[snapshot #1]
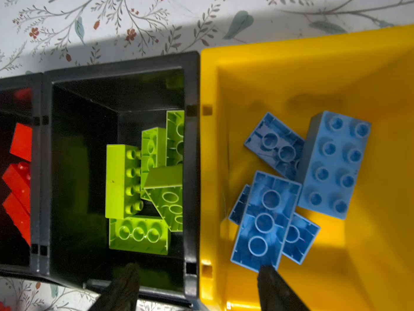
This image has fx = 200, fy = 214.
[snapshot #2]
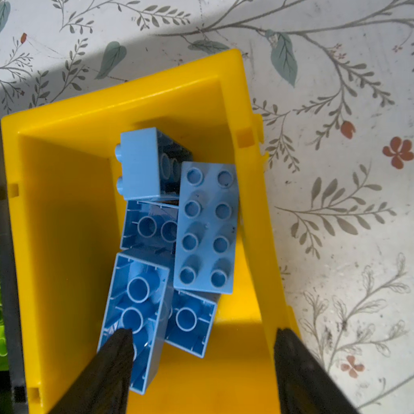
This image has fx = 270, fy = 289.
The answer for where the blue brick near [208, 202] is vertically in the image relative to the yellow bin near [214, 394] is up.
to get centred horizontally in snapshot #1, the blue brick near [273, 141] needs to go left.
